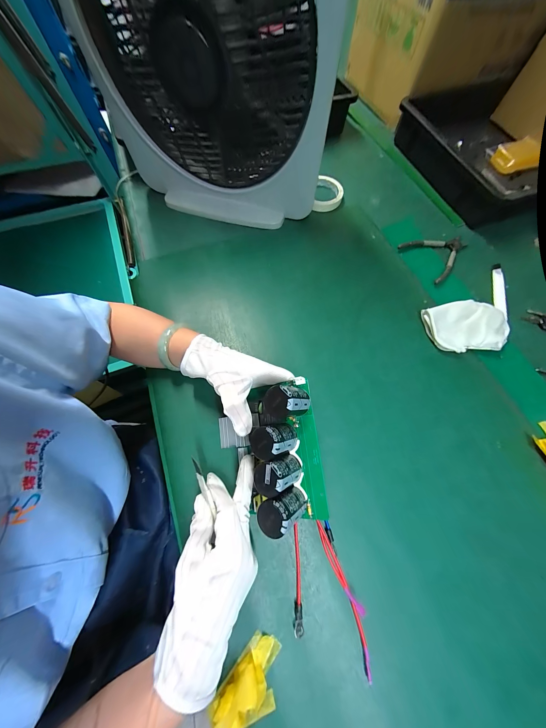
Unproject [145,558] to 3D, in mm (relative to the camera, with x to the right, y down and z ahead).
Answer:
(-191, 290, 344)

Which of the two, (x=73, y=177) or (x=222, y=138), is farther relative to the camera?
(x=73, y=177)

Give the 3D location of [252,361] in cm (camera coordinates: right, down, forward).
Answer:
(-2.5, -0.3, 29.2)

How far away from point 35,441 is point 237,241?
1.401 ft

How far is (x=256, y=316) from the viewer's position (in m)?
0.41

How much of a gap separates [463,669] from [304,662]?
0.17 metres

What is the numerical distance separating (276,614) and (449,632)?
19.4cm

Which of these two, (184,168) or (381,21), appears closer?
(184,168)

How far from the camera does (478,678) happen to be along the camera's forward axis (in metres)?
0.24

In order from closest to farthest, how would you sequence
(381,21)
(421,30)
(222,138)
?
1. (222,138)
2. (421,30)
3. (381,21)

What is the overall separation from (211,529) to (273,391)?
0.16 m

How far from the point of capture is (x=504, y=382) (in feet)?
1.21

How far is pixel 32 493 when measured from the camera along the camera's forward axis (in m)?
0.20

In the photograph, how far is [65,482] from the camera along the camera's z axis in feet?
0.76

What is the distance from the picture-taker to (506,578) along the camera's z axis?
0.27m

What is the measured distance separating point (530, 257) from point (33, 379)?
81.5cm

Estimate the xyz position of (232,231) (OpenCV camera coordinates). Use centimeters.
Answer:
(-8.3, -27.2, 47.1)

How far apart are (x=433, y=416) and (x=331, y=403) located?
151 mm

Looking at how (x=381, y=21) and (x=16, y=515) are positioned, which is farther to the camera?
(x=381, y=21)

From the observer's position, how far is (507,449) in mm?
325

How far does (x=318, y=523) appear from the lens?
0.29 metres

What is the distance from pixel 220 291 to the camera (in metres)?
0.42

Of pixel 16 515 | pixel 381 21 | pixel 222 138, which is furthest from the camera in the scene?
pixel 381 21
